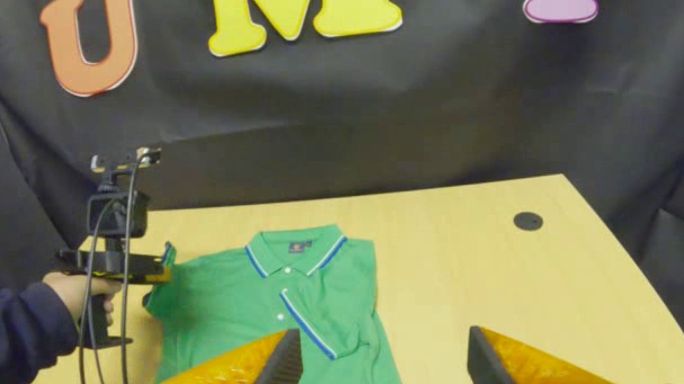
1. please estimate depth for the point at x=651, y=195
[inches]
Roughly 26.6 inches.
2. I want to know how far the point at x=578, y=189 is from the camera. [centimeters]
70.4 centimeters or so.
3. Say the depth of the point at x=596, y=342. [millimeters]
Depth: 340 millimeters.
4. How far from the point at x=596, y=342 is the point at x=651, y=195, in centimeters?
Close to 60.9 centimeters.
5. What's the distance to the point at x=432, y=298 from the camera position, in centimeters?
48.3 centimeters from the camera.
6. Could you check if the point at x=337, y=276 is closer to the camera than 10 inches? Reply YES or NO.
NO
